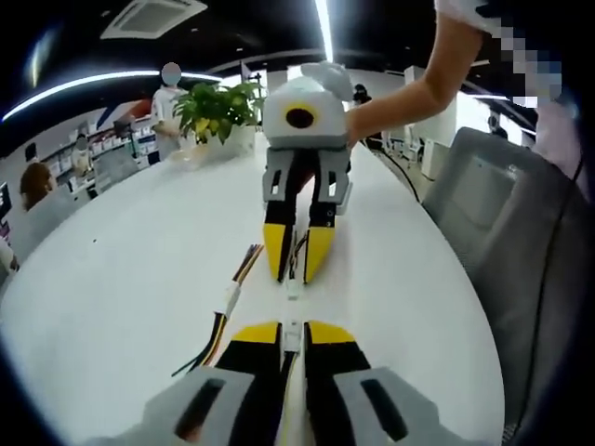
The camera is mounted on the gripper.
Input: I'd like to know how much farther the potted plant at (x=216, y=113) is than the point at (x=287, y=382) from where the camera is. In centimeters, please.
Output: That's about 44.3cm.
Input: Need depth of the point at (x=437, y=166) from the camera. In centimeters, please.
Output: Its depth is about 276.6cm.
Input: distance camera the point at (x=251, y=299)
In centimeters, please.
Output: 15.3cm, roughly.
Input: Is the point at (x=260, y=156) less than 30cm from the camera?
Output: no
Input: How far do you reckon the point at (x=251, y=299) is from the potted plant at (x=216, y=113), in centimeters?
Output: It's about 63.3cm.
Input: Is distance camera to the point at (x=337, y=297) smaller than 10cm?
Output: no
